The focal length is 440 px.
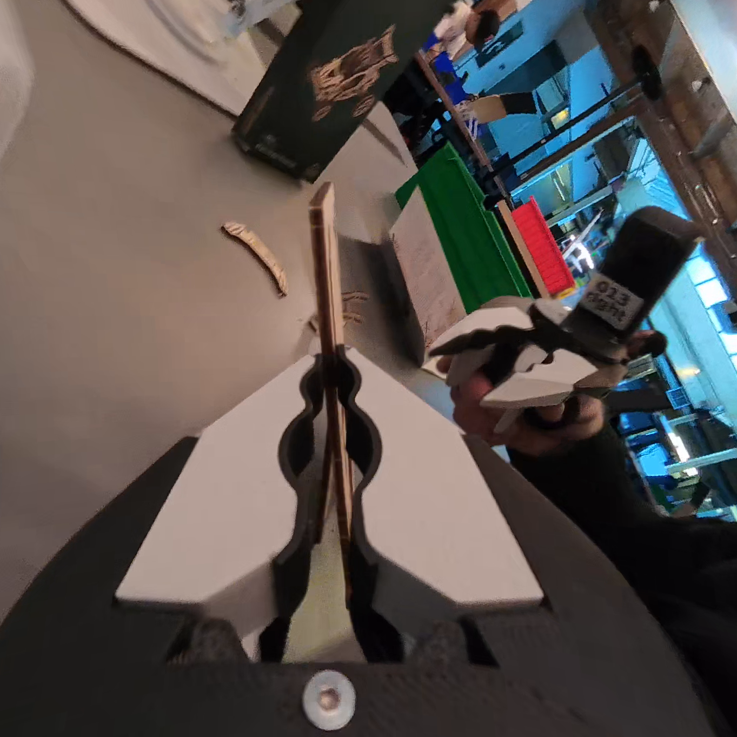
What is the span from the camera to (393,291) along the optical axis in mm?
502

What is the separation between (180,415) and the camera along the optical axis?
180mm

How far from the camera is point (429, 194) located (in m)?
0.681

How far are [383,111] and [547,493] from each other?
0.860 m

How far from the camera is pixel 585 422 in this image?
13.18 inches

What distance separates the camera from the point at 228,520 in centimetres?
7.2

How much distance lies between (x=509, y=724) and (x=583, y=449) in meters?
0.399

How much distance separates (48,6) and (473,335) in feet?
0.951

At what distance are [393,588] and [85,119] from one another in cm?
25.7

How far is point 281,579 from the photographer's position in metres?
0.067

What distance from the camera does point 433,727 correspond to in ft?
0.147

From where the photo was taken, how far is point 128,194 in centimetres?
21.3

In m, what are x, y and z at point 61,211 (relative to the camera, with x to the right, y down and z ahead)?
(-0.128, -0.064, 0.176)

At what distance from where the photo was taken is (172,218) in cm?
23.4

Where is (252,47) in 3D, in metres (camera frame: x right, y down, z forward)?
(-0.116, -0.310, 0.440)

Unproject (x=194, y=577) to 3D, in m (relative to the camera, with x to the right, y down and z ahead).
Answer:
(-0.027, 0.032, 0.062)

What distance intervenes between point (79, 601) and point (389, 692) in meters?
0.045
